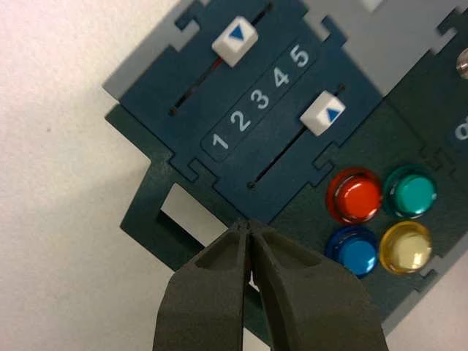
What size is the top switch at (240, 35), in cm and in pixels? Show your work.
Physical span ≈ 2.0 cm
Edges: (221, 57), (251, 24)
Apparent span = √((251 - 221)² + (57 - 24)²) = 45 px
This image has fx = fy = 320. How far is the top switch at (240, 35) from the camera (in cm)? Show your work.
Distance from the camera = focal length × physical span / apparent span = 320 × 2.0 / 45 = 14.2 cm
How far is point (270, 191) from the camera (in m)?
0.172
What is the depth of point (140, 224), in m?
0.164
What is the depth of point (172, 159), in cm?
16.1
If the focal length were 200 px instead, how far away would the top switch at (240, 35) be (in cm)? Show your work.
Distance from the camera = focal length × physical span / apparent span = 200 × 2.0 / 45 = 8.9 cm
